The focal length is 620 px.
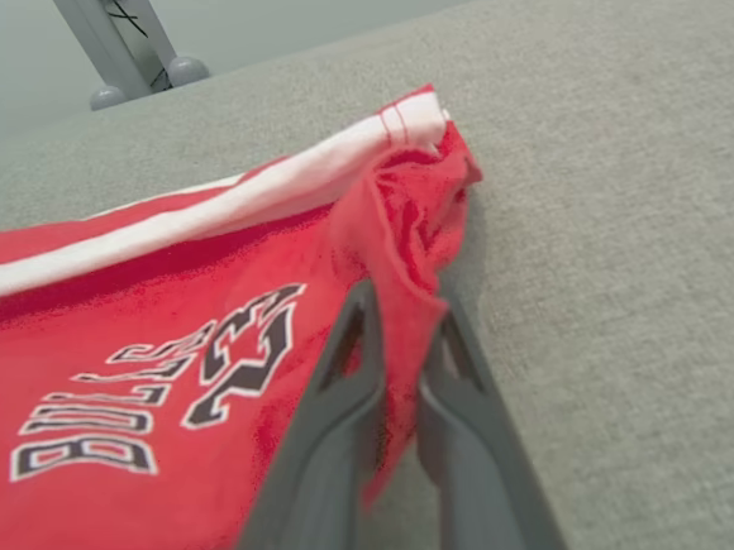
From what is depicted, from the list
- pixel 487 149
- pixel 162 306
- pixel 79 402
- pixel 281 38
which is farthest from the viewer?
pixel 281 38

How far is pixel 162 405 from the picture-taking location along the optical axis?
0.13 m

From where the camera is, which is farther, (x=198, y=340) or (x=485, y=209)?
(x=485, y=209)

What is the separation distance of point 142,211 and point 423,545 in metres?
0.14

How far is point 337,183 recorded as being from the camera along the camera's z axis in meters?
0.18

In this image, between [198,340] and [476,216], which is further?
[476,216]

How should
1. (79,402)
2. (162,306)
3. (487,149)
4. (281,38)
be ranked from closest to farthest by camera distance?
1. (79,402)
2. (162,306)
3. (487,149)
4. (281,38)

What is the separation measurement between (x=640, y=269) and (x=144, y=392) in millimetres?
126

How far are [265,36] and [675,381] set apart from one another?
602 millimetres

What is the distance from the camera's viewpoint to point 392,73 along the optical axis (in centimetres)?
26.7

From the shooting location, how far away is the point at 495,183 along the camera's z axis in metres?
0.19

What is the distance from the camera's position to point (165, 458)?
12.2 centimetres

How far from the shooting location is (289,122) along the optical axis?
257mm

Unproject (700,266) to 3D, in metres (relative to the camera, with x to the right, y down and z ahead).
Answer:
(0.085, -0.003, 0.151)

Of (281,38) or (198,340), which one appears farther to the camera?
(281,38)

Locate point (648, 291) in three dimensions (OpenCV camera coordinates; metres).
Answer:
(0.071, 0.004, 0.149)

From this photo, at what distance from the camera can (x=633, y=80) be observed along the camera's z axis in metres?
0.22

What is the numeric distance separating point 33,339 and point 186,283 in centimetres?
4.4

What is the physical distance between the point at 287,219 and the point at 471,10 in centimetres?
18.0

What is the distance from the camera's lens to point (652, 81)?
0.21 metres

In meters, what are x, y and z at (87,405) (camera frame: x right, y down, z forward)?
(-0.063, 0.029, 0.140)

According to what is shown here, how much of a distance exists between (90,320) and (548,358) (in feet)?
0.41

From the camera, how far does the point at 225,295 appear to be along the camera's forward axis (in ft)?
0.55
